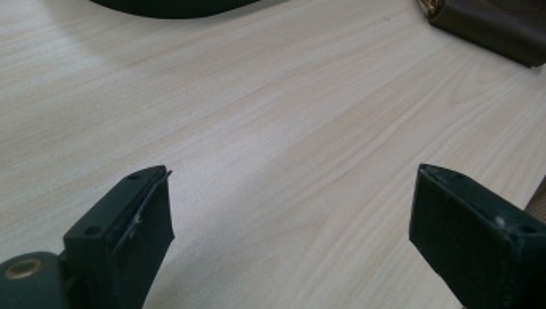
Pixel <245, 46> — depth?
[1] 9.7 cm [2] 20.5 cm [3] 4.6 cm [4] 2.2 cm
2
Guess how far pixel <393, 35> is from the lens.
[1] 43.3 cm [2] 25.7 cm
2
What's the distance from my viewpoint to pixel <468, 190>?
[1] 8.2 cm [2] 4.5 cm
1
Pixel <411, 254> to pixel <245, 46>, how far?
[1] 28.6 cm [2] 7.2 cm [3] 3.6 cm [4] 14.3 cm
4
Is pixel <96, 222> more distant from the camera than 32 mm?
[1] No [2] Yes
2
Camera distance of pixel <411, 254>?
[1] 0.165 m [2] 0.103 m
1
